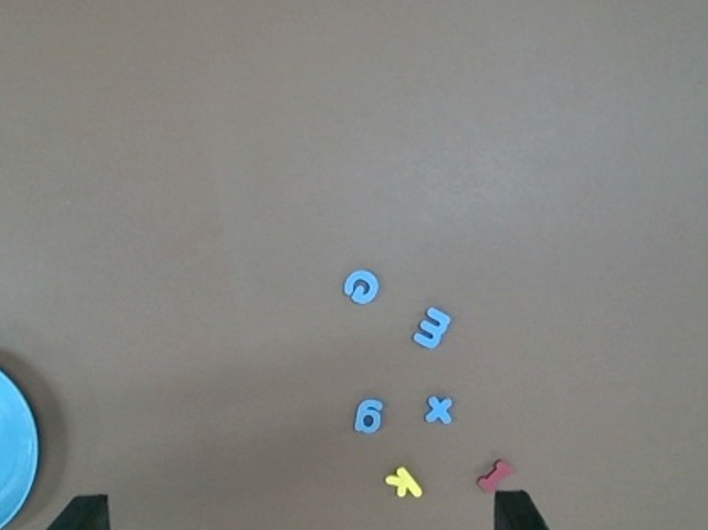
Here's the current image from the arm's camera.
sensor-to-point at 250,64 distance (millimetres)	636
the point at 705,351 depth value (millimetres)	619
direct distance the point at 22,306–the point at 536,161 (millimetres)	526
